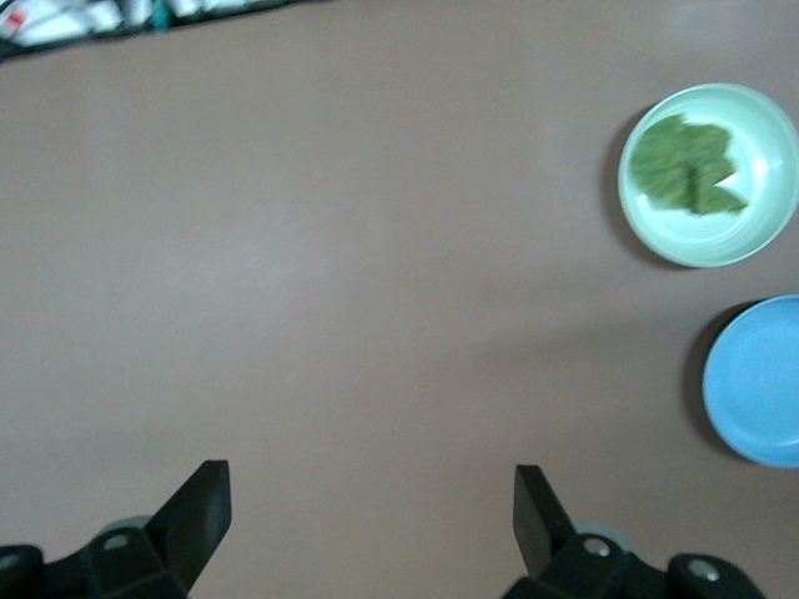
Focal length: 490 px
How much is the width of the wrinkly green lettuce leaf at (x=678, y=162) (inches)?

4.4 in.

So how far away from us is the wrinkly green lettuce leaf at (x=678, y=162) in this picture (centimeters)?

53.6 cm.

